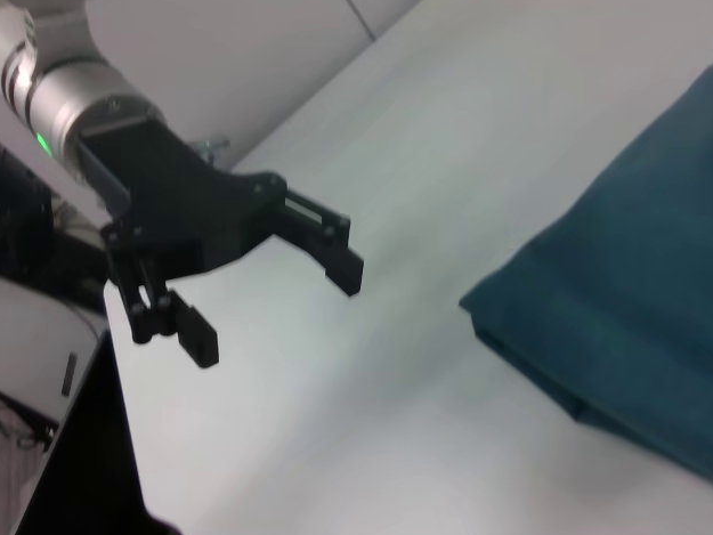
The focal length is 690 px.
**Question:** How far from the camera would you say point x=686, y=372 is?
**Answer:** ~11.0 in

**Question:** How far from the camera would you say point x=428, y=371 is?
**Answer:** ~16.5 in

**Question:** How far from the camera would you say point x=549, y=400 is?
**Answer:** ~13.9 in

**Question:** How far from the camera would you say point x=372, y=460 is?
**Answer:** ~15.7 in

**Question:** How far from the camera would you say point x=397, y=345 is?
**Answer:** ~17.7 in

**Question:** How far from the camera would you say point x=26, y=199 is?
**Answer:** ~68.9 in

